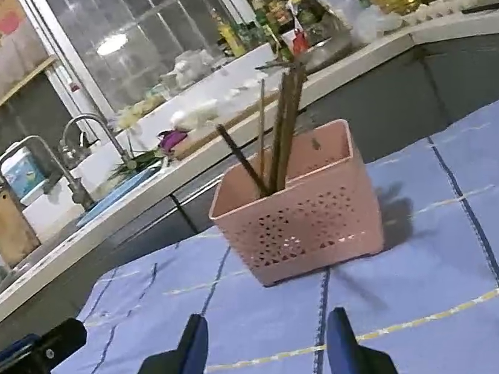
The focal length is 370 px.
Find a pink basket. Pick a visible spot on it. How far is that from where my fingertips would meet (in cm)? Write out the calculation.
Where the fingertips would meet: at (270, 333), depth ≈ 12.9 cm
Pink basket: at (322, 220), depth ≈ 36.2 cm
Forward = object depth − fingertip depth = 36.2 − 12.9 = 23.3 cm
Right of the fingertips ≈ 5.3 cm
Down from the fingertips ≈ -4.7 cm
Straight-line distance = √(forward² + right² + down²) = √(23.3² + 5.3² + (-4.7)²) = 24.4 cm
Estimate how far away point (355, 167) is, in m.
0.334
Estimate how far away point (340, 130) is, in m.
0.396
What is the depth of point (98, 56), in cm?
132.3
